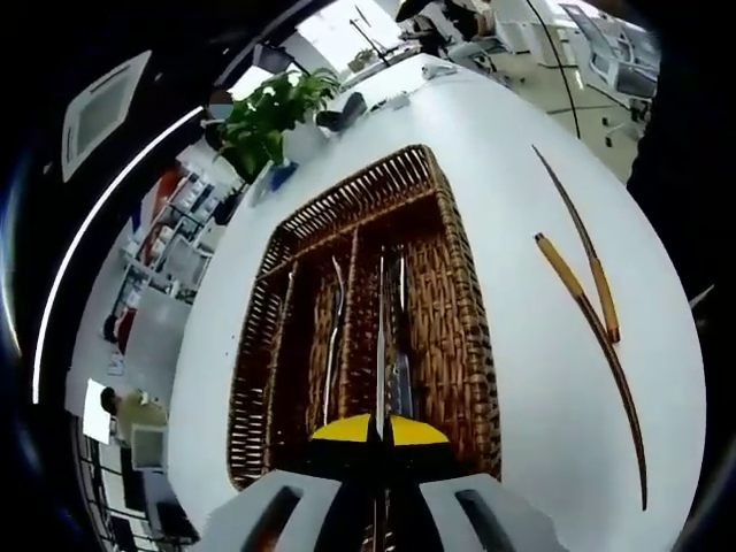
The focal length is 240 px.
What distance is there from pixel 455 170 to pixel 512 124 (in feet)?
0.424

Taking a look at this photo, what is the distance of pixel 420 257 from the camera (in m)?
0.219

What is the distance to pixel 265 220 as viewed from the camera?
23.08 inches

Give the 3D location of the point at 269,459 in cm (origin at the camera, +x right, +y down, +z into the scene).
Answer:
(-9.8, 14.3, 16.2)

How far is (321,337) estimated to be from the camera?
9.28 inches

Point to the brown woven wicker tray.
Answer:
(460,311)

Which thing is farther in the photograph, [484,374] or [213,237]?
[213,237]

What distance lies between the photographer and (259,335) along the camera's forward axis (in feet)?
0.889

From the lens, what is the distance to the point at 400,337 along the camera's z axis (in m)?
0.190

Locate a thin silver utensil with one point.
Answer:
(380,345)

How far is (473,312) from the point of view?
124 mm

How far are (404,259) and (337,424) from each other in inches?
6.46

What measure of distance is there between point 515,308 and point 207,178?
5.205 m

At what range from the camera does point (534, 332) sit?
14.5cm

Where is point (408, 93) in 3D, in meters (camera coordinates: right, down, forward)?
(0.077, -0.574, 0.506)

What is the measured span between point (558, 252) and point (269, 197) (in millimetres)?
786

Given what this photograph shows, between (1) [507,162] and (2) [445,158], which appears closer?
(1) [507,162]

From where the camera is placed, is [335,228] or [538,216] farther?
[335,228]

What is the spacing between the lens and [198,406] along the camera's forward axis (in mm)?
399
